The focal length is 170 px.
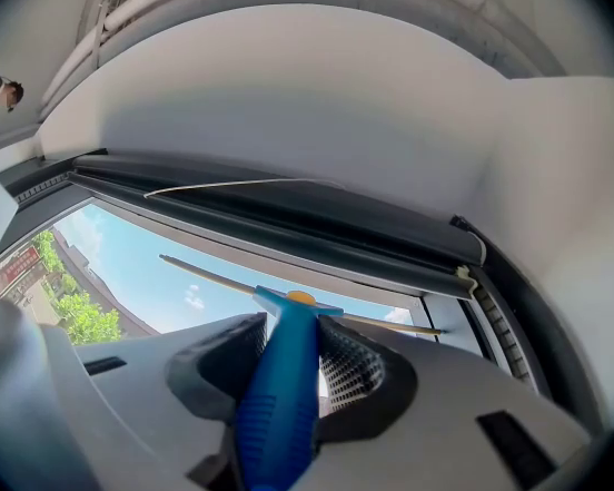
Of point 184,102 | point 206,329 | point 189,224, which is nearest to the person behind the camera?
point 206,329

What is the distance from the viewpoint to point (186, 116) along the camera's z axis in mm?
193

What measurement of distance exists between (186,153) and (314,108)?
236mm

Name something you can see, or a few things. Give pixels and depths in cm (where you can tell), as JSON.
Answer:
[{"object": "wall", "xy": [308, 90], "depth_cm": 16.7}, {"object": "squeegee", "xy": [283, 391]}]

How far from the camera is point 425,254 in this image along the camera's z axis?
154 millimetres

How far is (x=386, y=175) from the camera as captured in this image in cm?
21.8

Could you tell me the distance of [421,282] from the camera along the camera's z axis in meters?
0.14

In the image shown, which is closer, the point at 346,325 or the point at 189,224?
the point at 346,325

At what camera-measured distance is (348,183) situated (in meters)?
0.23

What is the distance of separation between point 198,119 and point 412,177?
0.35 metres

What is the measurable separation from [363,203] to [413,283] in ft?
0.30

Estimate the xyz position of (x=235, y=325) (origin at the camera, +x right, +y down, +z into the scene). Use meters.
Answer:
(-0.036, 0.042, 0.078)

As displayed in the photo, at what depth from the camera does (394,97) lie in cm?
15.7

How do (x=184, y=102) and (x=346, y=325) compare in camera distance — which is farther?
(x=184, y=102)

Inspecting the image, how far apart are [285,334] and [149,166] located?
0.26 m

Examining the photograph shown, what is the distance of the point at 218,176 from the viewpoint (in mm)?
161

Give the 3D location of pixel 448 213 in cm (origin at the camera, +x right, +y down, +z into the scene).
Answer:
(23.7, -4.9, 23.2)

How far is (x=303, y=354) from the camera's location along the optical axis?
8.6cm
